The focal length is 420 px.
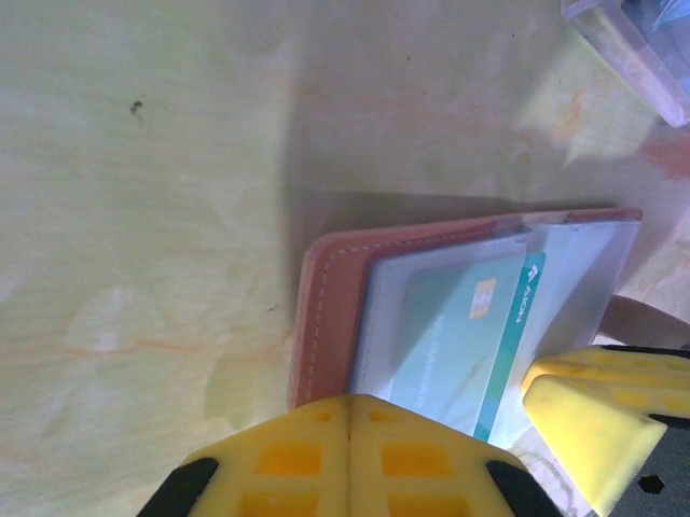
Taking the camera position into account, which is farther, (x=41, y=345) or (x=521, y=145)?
(x=521, y=145)

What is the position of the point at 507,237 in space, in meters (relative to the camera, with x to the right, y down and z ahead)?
(0.043, -0.006, 0.113)

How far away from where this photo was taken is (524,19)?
0.10 meters

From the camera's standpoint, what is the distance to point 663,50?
0.12m

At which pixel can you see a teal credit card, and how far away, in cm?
(458, 345), 11.5 cm

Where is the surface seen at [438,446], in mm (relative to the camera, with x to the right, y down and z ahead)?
(15, 31, 70)

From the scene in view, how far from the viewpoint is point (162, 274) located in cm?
7.0

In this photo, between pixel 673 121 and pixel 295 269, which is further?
pixel 673 121

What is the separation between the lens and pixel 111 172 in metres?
0.06

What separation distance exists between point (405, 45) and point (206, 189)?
0.05 m

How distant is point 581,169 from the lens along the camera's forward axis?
140mm

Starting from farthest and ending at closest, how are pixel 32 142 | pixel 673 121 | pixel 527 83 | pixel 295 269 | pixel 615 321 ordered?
1. pixel 615 321
2. pixel 673 121
3. pixel 527 83
4. pixel 295 269
5. pixel 32 142

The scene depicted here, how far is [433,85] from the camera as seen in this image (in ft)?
0.29

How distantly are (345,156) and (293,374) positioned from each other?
4.5 cm

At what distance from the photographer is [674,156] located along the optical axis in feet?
0.60

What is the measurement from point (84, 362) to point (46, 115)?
0.124ft

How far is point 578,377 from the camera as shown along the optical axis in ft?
0.49

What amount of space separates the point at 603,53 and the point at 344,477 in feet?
0.43

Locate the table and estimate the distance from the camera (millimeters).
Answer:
(140,215), 65 millimeters
